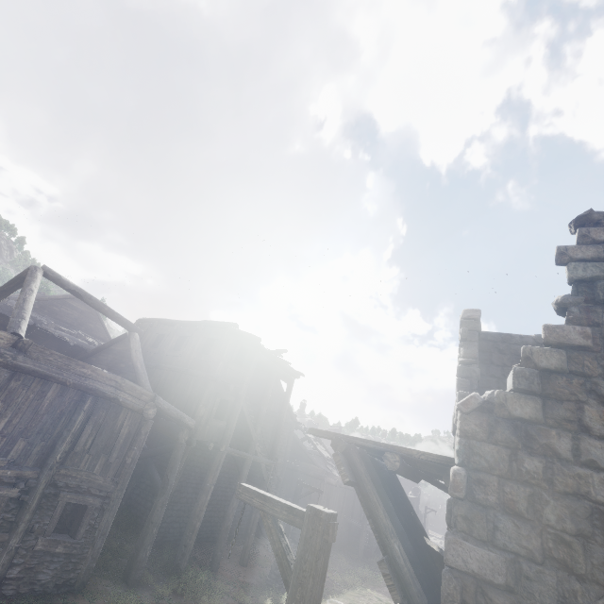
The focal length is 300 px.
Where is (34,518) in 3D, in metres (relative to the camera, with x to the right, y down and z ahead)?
(-7.56, 6.12, 8.53)

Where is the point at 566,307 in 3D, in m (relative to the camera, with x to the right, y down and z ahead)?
(4.42, 0.09, 5.05)

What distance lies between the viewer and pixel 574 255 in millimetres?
5336

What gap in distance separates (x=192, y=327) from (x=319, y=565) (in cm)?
1577

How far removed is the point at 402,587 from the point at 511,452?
99.0 inches

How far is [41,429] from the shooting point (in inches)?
345

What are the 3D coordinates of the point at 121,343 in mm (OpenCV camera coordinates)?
(-9121, 2072, 15242)

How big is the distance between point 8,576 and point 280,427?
42.3 feet

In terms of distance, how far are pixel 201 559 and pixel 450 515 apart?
1583 centimetres

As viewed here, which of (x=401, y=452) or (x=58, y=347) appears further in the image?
(x=58, y=347)

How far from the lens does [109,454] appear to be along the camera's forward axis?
1022 centimetres

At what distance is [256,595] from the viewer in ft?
43.9

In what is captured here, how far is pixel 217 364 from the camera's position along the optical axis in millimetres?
14992

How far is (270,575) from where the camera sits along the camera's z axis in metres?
14.8

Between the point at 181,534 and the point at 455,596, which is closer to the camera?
the point at 455,596

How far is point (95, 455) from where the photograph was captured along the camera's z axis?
9891mm

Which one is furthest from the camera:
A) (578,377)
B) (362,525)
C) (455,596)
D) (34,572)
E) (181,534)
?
(362,525)

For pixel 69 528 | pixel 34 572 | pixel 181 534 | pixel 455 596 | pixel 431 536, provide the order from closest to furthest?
1. pixel 455 596
2. pixel 34 572
3. pixel 69 528
4. pixel 181 534
5. pixel 431 536

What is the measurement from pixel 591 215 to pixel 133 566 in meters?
16.7

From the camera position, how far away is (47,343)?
15.2 metres

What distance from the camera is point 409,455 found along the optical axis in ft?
16.9

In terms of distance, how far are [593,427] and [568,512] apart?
46.6 inches

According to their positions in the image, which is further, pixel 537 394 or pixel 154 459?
pixel 154 459
